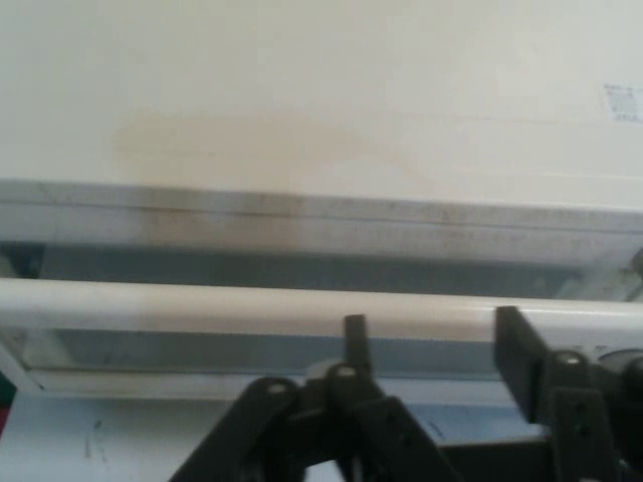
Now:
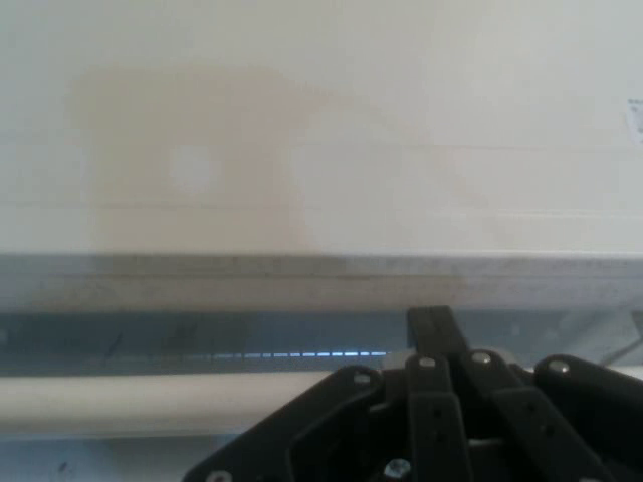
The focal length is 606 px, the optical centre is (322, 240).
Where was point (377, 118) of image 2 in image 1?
[384, 93]
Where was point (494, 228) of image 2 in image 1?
[480, 182]
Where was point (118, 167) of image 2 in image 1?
[169, 123]
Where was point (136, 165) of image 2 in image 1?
[183, 122]
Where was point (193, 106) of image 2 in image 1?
[231, 79]
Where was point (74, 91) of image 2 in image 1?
[136, 65]
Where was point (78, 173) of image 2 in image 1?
[138, 126]
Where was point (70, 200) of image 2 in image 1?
[131, 146]
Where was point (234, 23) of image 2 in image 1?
[268, 16]
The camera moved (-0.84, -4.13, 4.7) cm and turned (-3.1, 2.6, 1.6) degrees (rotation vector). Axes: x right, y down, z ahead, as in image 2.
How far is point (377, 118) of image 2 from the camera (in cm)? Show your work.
Same point in image 1: (384, 93)
Lens distortion: small
With the camera's turn undone = (384, 93) rotated by (3.1, -2.6, -1.6) degrees = (352, 57)
Disparity in y = 57 - 118 = -61 px
Pixels from centre = 57 - 240 = -183 px
Depth = (focal length · move down - pixels from centre · move ahead) / disparity = (606 · (-4.13) - (-183) · 4.7) / (-61) = (-2502.78 - (-860.1)) / (-61) = -1642.68 / (-61) = 26.9 cm
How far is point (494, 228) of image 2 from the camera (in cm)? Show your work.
Same point in image 1: (480, 182)
Lens distortion: small
With the camera's turn undone = (480, 182) rotated by (3.1, -2.6, -1.6) degrees = (450, 146)
Disparity in y = 146 - 228 = -82 px
Pixels from centre = 146 - 240 = -94 px
Depth = (focal length · move down - pixels from centre · move ahead) / disparity = (606 · (-4.13) - (-94) · 4.7) / (-82) = (-2502.78 - (-441.8)) / (-82) = -2060.98 / (-82) = 25.1 cm
